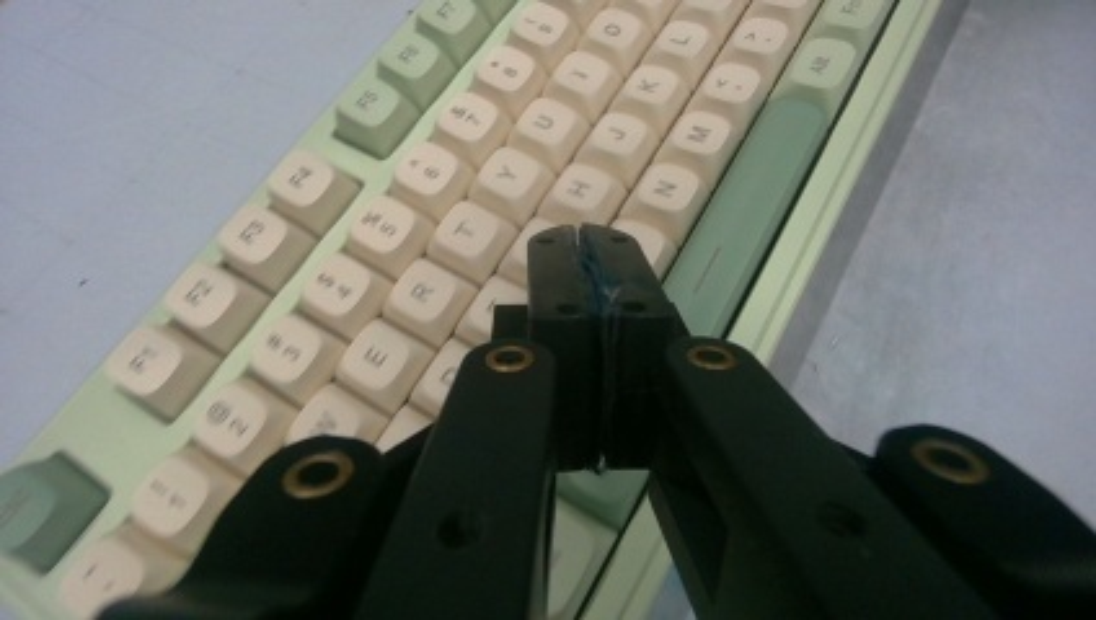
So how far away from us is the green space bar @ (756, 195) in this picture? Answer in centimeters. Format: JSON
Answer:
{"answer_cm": 13.6}
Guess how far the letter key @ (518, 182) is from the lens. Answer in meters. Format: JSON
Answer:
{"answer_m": 0.144}
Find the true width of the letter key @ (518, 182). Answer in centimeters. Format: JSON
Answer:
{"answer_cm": 1.7}
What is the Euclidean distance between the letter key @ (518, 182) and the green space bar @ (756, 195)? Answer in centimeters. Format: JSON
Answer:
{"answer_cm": 5.9}
